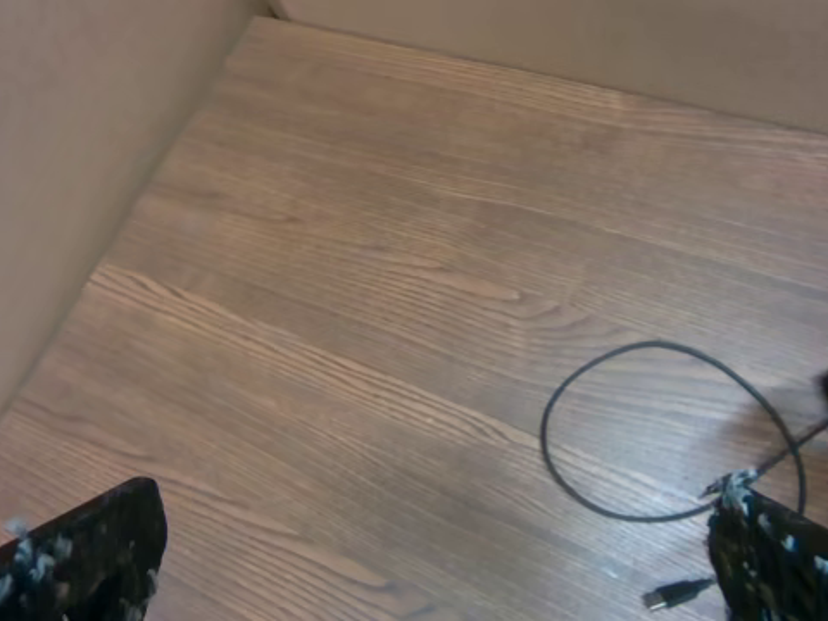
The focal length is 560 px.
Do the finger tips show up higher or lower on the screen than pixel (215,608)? In the picture, the finger tips appear higher than pixel (215,608).
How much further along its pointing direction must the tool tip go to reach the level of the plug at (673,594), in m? Around 0.224 m to go.
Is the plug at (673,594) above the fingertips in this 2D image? No.
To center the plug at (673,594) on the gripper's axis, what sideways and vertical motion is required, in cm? Go 18.2 cm to the right and 31.9 cm down.
